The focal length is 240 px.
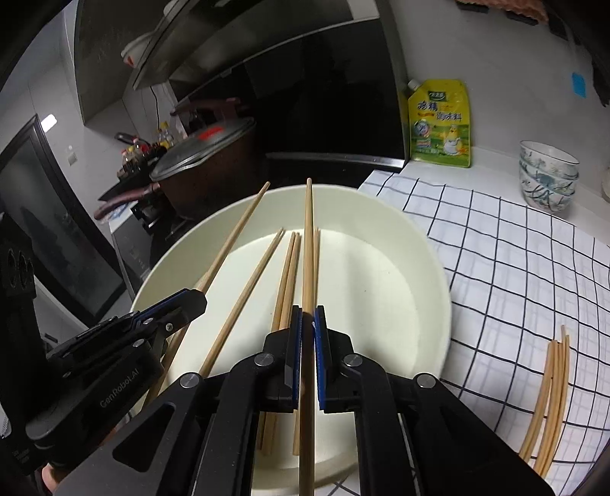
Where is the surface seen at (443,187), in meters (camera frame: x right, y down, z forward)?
(0.211, -0.113, 0.306)

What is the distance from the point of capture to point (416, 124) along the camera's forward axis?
1.207 feet

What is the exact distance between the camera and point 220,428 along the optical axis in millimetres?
48

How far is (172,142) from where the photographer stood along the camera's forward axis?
2.878 ft

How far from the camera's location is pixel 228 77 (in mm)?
477

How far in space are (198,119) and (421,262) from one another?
3.002ft

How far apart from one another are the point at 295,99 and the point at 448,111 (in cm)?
33.0

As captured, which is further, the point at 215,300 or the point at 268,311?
the point at 215,300

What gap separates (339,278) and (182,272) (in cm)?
19.2

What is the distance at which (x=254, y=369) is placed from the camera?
7.3 centimetres

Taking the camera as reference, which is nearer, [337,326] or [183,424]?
[183,424]

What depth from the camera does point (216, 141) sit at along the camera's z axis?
263 mm

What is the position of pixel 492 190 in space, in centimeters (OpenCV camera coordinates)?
(32.0, -11.9, 29.6)

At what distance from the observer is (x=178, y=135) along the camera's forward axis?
85.2 cm

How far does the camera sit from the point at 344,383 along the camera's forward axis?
72 millimetres

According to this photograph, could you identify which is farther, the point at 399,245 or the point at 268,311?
the point at 268,311

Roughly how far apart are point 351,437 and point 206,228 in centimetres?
27.1
